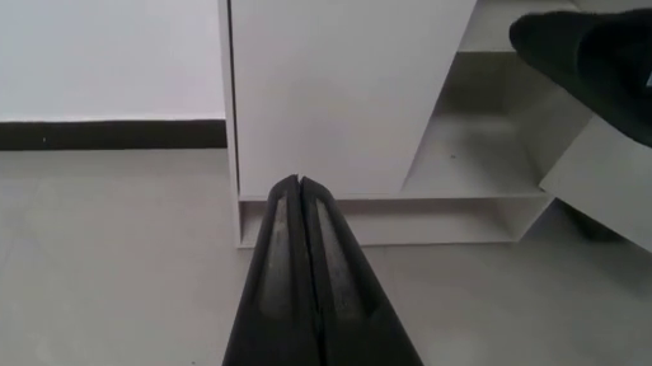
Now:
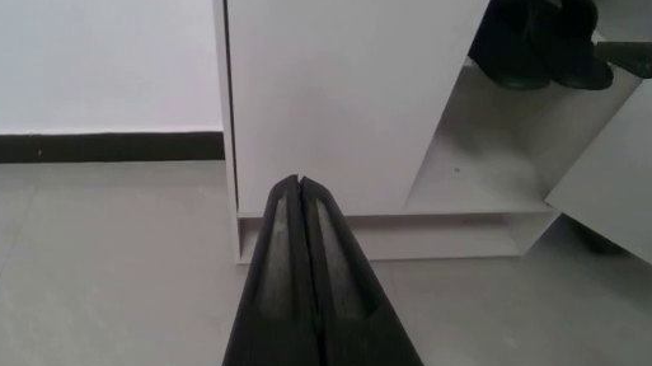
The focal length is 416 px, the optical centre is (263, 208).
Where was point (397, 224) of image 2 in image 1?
[394, 210]
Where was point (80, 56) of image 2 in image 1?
[84, 44]
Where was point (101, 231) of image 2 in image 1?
[104, 217]
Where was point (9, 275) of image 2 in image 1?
[15, 258]
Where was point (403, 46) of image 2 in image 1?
[399, 30]
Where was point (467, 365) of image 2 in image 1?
[461, 346]
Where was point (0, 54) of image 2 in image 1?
[6, 42]
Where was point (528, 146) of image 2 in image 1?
[522, 134]
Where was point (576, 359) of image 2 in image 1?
[567, 340]
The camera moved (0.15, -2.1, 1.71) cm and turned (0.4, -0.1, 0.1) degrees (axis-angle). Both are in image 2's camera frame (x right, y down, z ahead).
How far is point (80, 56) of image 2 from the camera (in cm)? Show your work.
Same point in image 1: (84, 44)
Lens distortion: small
Without the rotation = (84, 44) rotated by (-0.4, 0.1, -0.1) degrees = (85, 48)
Disparity in y = 48 − 56 = -8 px, too small to triangulate
Estimated depth ≈ 71.4 cm
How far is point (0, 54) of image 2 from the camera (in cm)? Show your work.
Same point in image 1: (6, 42)
Lens distortion: small
Without the rotation = (6, 42) rotated by (-0.4, 0.1, -0.1) degrees = (7, 46)
Disparity in y = 46 − 54 = -8 px, too small to triangulate
Estimated depth ≈ 70.4 cm
